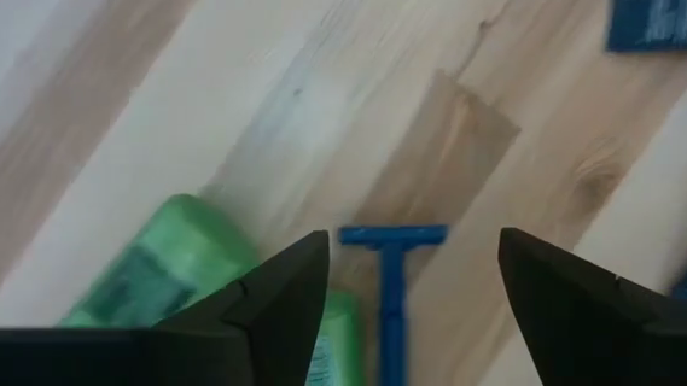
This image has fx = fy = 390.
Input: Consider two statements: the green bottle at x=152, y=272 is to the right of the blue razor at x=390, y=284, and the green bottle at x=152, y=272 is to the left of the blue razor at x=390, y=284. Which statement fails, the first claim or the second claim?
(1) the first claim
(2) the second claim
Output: (1) the first claim
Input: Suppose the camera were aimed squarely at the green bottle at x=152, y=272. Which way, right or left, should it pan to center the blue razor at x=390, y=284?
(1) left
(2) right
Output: (2) right
